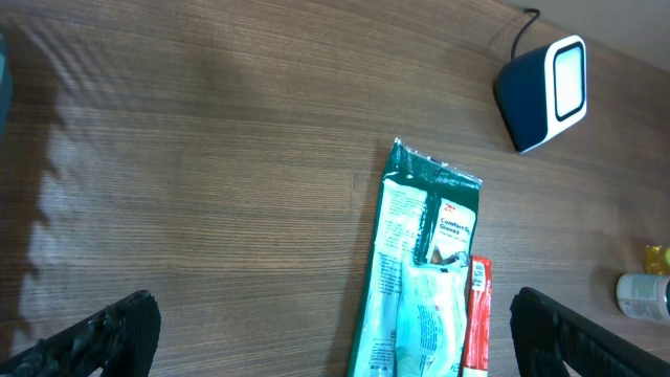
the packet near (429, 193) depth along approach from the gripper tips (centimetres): 26.2
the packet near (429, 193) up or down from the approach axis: down
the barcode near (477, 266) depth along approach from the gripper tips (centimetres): 24.4
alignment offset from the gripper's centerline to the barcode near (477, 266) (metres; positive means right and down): (0.164, 0.182)
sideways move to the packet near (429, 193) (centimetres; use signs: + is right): 10.1
